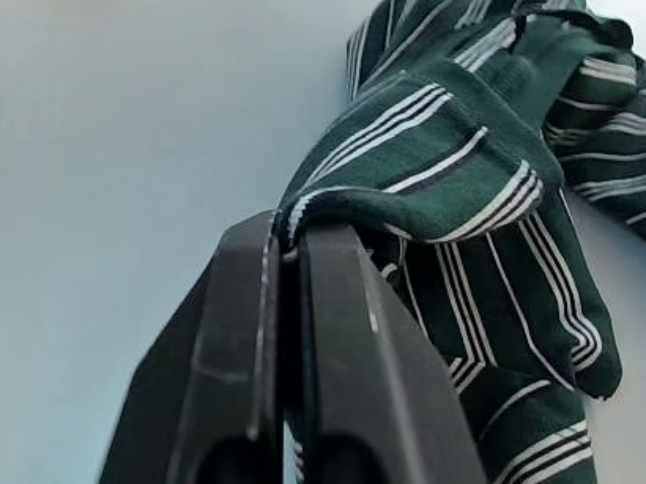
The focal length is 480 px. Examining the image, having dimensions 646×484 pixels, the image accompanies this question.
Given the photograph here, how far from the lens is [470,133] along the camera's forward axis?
0.431 feet

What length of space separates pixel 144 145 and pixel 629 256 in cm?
24.8

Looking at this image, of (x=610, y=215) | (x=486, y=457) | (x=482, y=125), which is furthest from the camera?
(x=610, y=215)

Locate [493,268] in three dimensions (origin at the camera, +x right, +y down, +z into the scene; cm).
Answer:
(7.0, 1.1, 20.6)

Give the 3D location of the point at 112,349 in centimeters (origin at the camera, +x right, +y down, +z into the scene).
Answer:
(-8.8, 4.5, 19.6)

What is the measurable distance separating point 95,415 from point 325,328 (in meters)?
0.158

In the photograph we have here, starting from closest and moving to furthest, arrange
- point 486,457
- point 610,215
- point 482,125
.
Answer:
point 482,125
point 486,457
point 610,215

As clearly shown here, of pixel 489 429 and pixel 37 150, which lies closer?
pixel 489 429

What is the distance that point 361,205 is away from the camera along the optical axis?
9.3 cm

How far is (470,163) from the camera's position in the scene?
125 mm

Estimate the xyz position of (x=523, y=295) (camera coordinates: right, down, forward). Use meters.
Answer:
(0.080, 0.021, 0.202)

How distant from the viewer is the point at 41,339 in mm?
196

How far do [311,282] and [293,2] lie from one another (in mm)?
322

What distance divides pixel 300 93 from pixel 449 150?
18.0cm

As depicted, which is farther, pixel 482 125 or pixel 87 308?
pixel 87 308

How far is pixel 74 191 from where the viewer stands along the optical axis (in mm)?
239

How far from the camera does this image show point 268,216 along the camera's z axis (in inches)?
3.47

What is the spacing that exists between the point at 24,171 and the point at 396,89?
211 millimetres

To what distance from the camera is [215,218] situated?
9.21 inches

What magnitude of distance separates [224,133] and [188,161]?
0.028 metres

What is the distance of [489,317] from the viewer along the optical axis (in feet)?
0.657

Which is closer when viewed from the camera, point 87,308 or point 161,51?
point 87,308

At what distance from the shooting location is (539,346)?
0.645 feet
